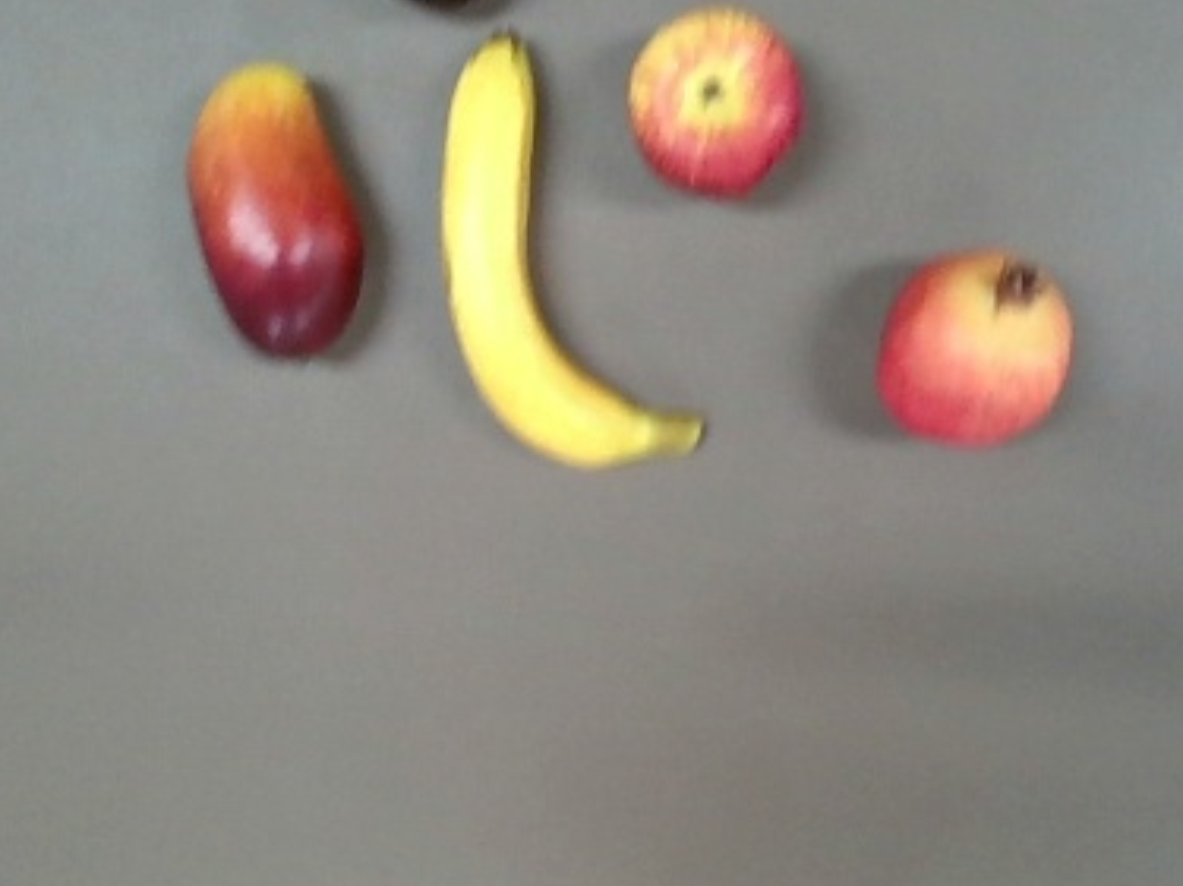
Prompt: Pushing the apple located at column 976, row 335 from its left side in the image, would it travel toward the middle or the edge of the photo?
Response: the edge

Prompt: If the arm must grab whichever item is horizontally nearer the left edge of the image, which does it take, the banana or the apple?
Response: the banana

